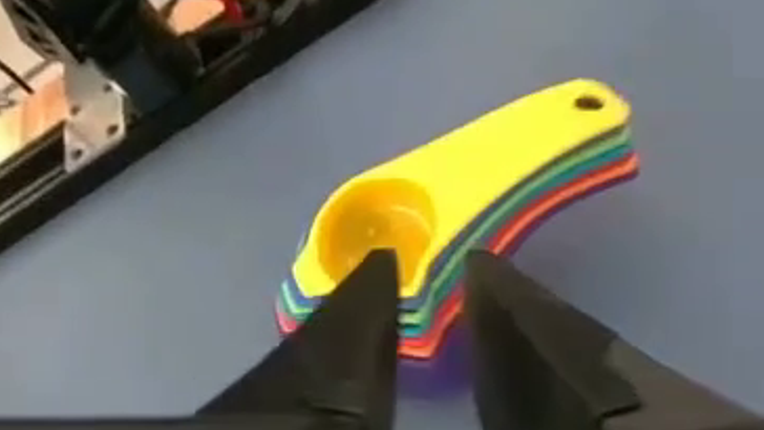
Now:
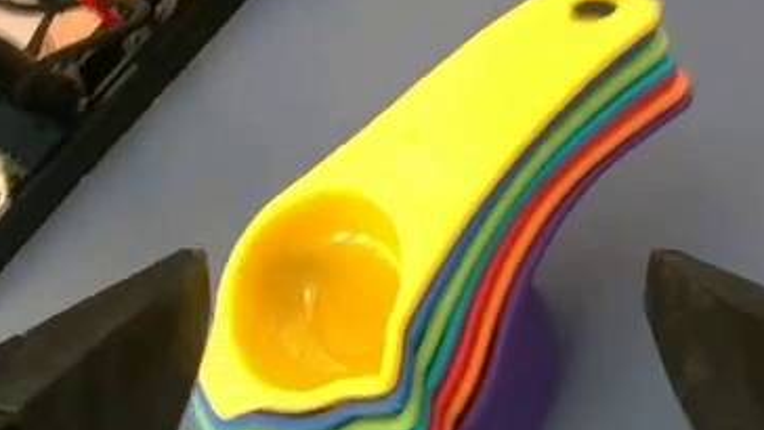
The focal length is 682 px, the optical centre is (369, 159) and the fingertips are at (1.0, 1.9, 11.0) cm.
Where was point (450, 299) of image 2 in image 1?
[459, 256]
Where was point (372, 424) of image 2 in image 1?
[398, 315]
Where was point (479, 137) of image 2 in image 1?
[498, 166]
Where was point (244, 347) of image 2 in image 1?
[325, 256]
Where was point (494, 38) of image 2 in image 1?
[522, 108]
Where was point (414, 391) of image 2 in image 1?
[427, 301]
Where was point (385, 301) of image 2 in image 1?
[419, 249]
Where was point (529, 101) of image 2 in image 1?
[534, 150]
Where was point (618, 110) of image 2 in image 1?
[588, 168]
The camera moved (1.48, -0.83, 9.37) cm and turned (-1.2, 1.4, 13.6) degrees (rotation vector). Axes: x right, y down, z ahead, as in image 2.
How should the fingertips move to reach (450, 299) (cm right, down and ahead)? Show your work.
Match in image 1: (459, 256)
Lens distortion: small
Corrected for the turn = (459, 256) rotated by (1.2, -1.4, -13.6) degrees = (461, 220)
Parallax in y = 220 − 299 = -79 px
Pixels from centre = 220 − 159 = 61 px
Depth = (focal length × move down − pixels from centre × move ahead) ÷ parallax = (682 × (-0.83) − 61 × 9.37) ÷ (-79) = (-566.06 − 571.57) ÷ (-79) = -1137.63 ÷ (-79) = 14.4 cm
Right of the camera = (x − centre x) × depth ÷ focal length = (450 − 369) × 14.4 ÷ 682 = 1.7 cm
Down from the camera = (y − centre y) × depth ÷ focal length = (299 − 159) × 14.4 ÷ 682 = 3.0 cm
Offset = (right, down, depth) − fingertips = (1.7, 3.0, 14.4) − (1.0, 1.9, 11.0) = (0.7, 1.1, 3.4) cm
Between the fingers? no
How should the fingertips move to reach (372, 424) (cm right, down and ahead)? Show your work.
Match in image 1: (398, 315)
Lens distortion: small
Corrected for the turn = (398, 315) rotated by (1.2, -1.4, -13.6) degrees = (415, 291)
Parallax in y = 291 − 424 = -133 px
Pixels from centre = 291 − 159 = 132 px
Depth = (focal length × move down − pixels from centre × move ahead) ÷ parallax = (682 × (-0.83) − 132 × 9.37) ÷ (-133) = (-566.06 − 1236.84) ÷ (-133) = -1802.9 ÷ (-133) = 13.6 cm
Right of the camera = (x − centre x) × depth ÷ focal length = (372 − 369) × 13.6 ÷ 682 = 0.1 cm
Down from the camera = (y − centre y) × depth ÷ focal length = (424 − 159) × 13.6 ÷ 682 = 5.3 cm
Offset = (right, down, depth) − fingertips = (0.1, 5.3, 13.6) − (1.0, 1.9, 11.0) = (-0.9, 3.4, 2.6) cm
Between the fingers? no
